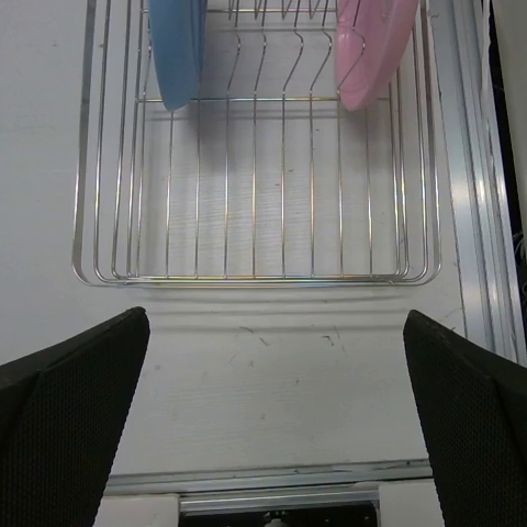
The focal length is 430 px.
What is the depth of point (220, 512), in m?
0.434
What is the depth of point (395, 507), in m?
0.431
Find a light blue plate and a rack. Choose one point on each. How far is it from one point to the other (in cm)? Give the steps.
Light blue plate: at (177, 21), depth ≈ 32.6 cm
Rack: at (257, 186), depth ≈ 47.7 cm
Offset across the image ≈ 10.9 cm
Depth offset = 47.7 − 32.6 = 15.1 cm
Distance = √(offset across the image² + depth offset²) = √(10.9² + 15.1²) = 18.6 cm
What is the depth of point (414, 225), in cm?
47.2
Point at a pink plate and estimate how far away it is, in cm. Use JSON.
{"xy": [379, 43], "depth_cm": 34.4}
